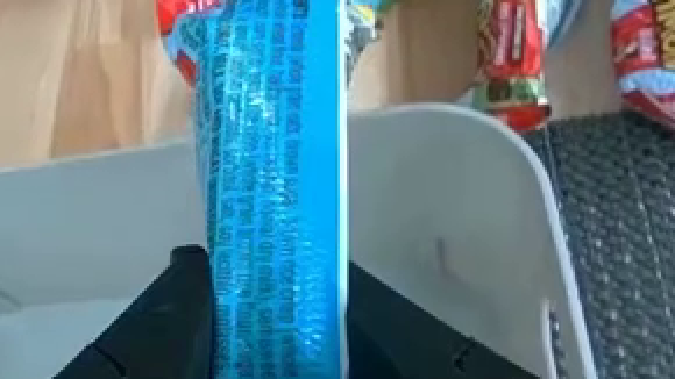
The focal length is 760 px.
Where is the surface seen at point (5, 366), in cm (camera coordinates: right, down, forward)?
(-11.0, 6.0, 24.1)

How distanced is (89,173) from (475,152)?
0.301ft

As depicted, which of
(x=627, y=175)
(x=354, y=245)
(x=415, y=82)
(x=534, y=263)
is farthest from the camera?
(x=415, y=82)

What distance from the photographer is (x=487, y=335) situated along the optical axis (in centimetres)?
21.7

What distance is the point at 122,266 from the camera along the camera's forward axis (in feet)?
0.739

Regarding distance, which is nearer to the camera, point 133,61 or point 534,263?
point 534,263

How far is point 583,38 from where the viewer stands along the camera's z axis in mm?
266

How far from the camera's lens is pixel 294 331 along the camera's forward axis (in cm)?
8.7

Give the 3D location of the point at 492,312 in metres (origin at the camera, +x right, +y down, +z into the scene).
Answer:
(0.040, 0.033, 0.214)

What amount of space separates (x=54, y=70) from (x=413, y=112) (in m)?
0.196

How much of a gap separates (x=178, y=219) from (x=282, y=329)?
0.402 feet

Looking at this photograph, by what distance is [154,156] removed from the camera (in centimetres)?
17.9

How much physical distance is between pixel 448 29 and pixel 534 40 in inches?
1.87

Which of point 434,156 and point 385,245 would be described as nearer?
point 434,156

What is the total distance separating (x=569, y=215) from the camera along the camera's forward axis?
239 mm

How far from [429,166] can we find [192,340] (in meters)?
0.116

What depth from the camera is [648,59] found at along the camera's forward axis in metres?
0.239

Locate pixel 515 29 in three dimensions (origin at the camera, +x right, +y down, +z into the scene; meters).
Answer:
(0.052, -0.048, 0.239)

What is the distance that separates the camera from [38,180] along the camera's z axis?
0.605ft

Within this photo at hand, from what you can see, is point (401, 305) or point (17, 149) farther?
point (17, 149)

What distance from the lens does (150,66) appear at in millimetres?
296

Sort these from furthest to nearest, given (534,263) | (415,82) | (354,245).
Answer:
1. (415,82)
2. (354,245)
3. (534,263)

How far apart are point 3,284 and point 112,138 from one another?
74 mm
